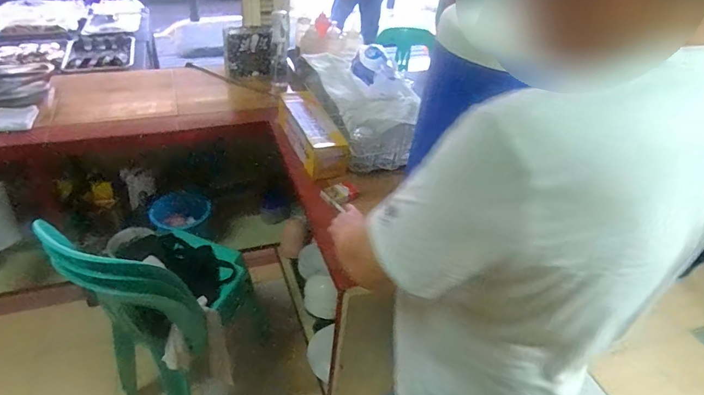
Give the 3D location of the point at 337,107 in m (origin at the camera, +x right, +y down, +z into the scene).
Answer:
(-0.051, -0.288, 1.397)

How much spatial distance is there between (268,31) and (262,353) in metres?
1.334

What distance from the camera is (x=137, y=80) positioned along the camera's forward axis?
1.664 metres

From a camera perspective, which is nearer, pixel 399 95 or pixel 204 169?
pixel 399 95

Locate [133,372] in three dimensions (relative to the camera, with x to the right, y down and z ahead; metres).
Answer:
(-0.781, 0.623, 1.478)

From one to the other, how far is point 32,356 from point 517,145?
2.044 meters

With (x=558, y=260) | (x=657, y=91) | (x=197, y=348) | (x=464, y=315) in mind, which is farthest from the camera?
(x=197, y=348)

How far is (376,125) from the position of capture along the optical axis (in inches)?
50.61

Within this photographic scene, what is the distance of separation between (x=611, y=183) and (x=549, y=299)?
14.9 centimetres

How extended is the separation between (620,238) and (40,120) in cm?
166.1

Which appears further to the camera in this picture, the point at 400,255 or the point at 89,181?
the point at 89,181

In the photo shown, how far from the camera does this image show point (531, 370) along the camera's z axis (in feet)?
2.013

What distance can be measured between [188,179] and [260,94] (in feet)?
2.016

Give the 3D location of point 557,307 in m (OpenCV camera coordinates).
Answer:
(0.233, 0.127, 0.518)

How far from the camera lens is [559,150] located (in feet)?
1.413

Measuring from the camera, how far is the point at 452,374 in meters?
0.713

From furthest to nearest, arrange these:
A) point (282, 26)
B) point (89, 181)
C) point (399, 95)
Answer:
point (89, 181), point (282, 26), point (399, 95)

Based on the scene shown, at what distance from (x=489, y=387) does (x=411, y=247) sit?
0.288 m

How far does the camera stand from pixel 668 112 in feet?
1.414

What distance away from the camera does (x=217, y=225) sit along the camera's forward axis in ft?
7.013

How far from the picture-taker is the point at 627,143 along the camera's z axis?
0.428m

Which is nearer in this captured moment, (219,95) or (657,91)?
(657,91)

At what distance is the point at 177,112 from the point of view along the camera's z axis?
1647 millimetres
